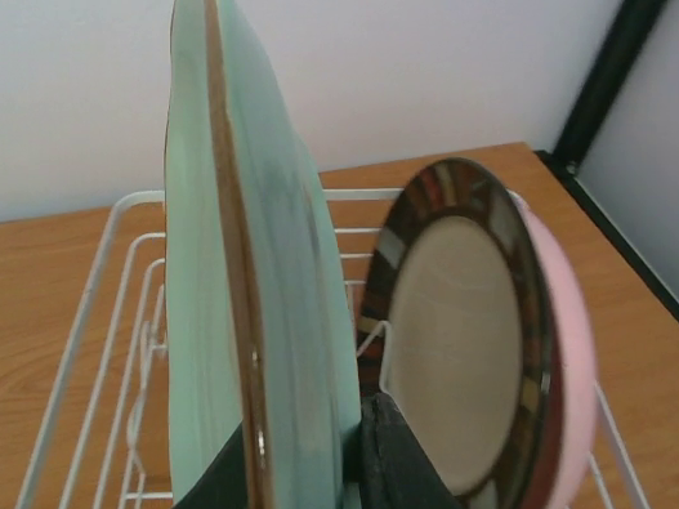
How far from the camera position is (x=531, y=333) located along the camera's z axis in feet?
0.727

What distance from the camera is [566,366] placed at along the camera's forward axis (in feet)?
0.709

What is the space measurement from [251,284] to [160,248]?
45.4 centimetres

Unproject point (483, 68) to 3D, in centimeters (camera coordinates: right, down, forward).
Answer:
(15.1, -19.5, 53.0)

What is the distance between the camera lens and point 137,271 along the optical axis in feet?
1.549

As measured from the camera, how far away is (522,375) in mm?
225

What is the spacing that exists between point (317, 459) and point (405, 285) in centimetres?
30.0

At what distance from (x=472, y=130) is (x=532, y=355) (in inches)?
16.76

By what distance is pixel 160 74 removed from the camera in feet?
1.451

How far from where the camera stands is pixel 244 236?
0.069 metres

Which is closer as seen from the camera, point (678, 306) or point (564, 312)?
point (564, 312)

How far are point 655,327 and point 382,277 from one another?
0.263 metres

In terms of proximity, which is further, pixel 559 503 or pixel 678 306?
pixel 678 306

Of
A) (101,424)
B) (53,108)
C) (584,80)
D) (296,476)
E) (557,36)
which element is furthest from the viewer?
(584,80)

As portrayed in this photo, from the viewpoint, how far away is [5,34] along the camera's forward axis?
1.260ft

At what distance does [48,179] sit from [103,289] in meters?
0.139

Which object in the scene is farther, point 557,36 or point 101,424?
point 557,36

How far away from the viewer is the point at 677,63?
49.8cm

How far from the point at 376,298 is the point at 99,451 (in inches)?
9.22

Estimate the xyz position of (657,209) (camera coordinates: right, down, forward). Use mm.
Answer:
(341, -49, 551)

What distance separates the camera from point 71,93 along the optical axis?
0.435m

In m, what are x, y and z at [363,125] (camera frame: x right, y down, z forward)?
(0.026, -0.140, 0.547)

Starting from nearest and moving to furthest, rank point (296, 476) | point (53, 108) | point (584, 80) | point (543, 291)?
1. point (296, 476)
2. point (543, 291)
3. point (53, 108)
4. point (584, 80)
